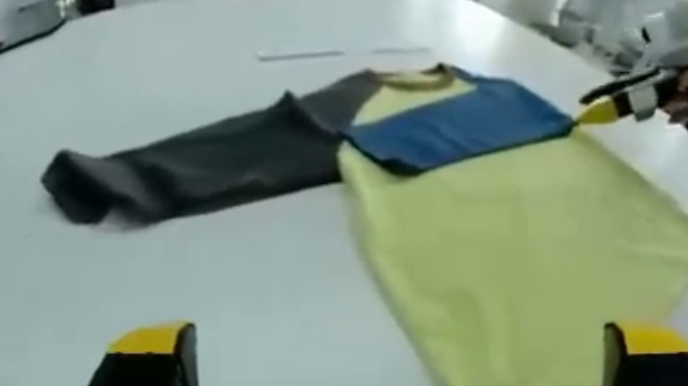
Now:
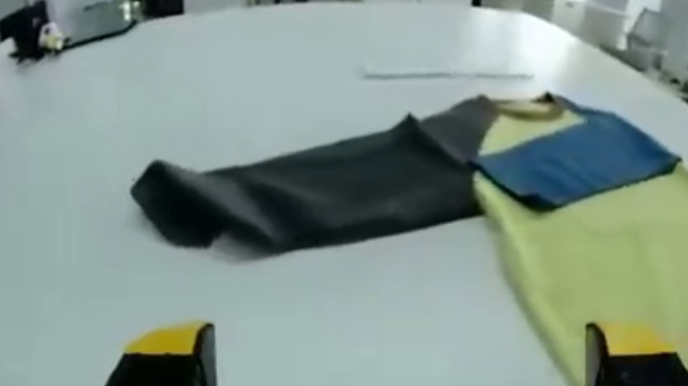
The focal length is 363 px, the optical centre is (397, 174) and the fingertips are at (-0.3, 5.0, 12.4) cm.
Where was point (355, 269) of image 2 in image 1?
[221, 236]
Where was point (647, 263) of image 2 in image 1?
[526, 227]
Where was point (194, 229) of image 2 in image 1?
[90, 208]
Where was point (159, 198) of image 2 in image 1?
[64, 184]
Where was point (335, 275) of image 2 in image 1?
[200, 239]
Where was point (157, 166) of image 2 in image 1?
[63, 155]
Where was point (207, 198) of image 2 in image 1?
[98, 180]
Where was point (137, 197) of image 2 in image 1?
[46, 184]
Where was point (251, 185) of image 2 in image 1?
[141, 165]
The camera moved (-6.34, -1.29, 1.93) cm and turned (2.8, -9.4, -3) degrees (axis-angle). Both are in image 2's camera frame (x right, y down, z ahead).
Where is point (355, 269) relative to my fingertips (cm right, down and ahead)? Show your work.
Same point in image 1: (221, 236)
Lens distortion: too large to triangulate
Depth by eye ≈ 22.9 cm
Right of the camera = (x - centre x) × depth / focal length = (355 - 397) × 22.9 / 363 = -2.6 cm
Down from the camera = (y - centre y) × depth / focal length = (269 - 174) × 22.9 / 363 = 6.0 cm
From the fingertips = (right, down, depth) - fingertips = (-2.6, 6.0, 22.9) - (-0.3, 5.0, 12.4) = (-2.3, 1.0, 10.5) cm
Would closing now pinch that exact spot? no
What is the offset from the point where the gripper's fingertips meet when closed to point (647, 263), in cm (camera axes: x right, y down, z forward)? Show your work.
Same point in image 1: (526, 227)
Lens distortion: too large to triangulate
Depth by eye ≈ 24.4 cm
Right of the camera ≈ 21.0 cm
Down from the camera ≈ 7.4 cm
From the fingertips = (right, down, depth) - fingertips = (21.0, 7.4, 24.4) - (-0.3, 5.0, 12.4) = (21.3, 2.4, 12.0) cm
Would closing now pinch that exact spot? no
